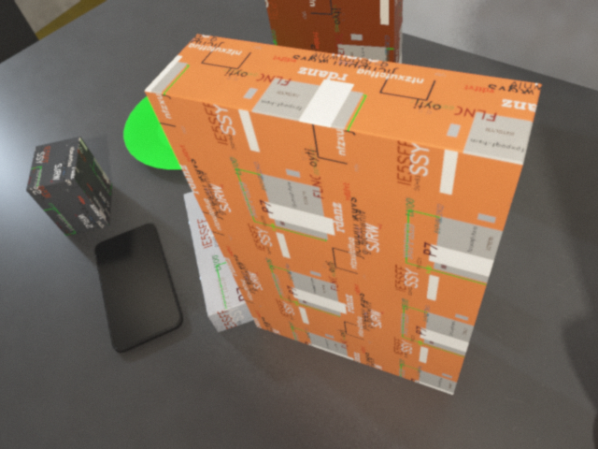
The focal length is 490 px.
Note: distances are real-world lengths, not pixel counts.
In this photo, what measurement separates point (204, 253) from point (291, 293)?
0.161 meters

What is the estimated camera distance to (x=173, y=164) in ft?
2.228

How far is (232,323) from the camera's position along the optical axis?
52.0 cm

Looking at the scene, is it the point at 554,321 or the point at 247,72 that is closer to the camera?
the point at 247,72

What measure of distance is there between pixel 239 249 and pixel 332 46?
0.358m

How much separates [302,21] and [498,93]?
434 mm

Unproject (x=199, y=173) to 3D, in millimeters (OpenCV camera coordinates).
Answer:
(-66, -34, 331)

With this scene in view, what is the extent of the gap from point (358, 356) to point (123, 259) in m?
0.306

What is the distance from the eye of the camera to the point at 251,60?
28.9cm

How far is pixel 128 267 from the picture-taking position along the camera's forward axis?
587 millimetres

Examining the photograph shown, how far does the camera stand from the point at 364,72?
0.267 metres

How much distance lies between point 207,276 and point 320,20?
34.4 centimetres

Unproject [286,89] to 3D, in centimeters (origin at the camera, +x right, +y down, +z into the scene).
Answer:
(-0.7, -7.3, 26.8)

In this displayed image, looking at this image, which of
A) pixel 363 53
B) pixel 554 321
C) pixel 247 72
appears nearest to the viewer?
pixel 247 72

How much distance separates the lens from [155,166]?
2.226 feet

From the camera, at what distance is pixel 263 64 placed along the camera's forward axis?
0.935ft

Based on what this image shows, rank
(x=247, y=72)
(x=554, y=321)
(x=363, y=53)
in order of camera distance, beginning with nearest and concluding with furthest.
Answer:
(x=247, y=72), (x=554, y=321), (x=363, y=53)

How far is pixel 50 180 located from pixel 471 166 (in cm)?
50.7

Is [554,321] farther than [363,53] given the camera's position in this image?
No

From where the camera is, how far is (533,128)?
25.29 inches

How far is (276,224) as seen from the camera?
0.341m

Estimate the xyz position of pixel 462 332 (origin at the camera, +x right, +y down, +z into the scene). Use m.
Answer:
(0.119, 0.079, 0.351)
